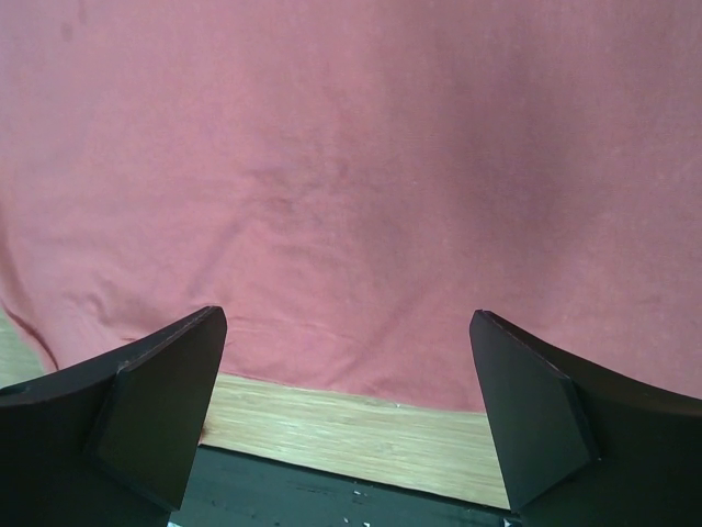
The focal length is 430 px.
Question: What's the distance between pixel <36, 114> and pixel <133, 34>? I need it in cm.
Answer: 13.2

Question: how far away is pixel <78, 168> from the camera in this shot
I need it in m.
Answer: 0.325

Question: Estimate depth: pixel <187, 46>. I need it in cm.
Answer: 24.5

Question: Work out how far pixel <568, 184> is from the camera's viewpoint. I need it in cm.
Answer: 17.9

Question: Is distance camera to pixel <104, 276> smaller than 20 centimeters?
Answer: No.

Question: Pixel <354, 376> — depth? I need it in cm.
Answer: 26.5

